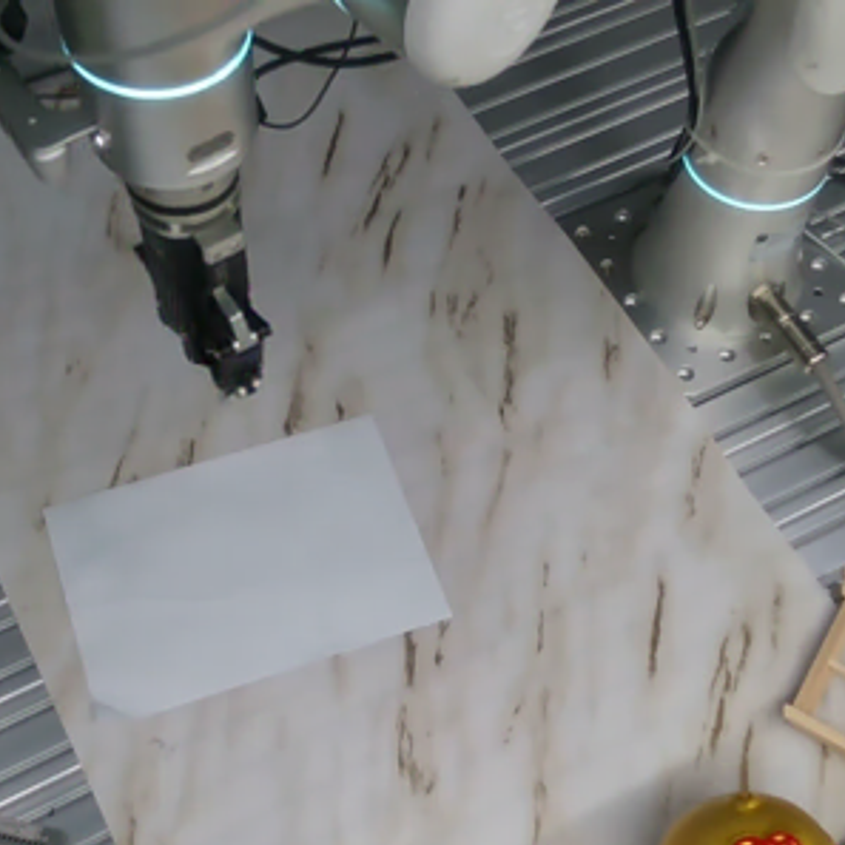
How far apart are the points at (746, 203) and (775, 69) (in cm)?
13.6
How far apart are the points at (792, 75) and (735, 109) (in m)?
0.062
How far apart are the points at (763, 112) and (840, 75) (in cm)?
6.1
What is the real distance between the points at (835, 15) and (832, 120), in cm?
12.6
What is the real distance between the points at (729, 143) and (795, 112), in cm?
6.4
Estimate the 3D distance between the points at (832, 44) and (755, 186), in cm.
15.7
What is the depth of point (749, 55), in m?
0.967
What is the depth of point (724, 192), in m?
1.074
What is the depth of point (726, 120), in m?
1.019
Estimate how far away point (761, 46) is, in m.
0.953
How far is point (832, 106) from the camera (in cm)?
98.3
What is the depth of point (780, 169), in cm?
103.5
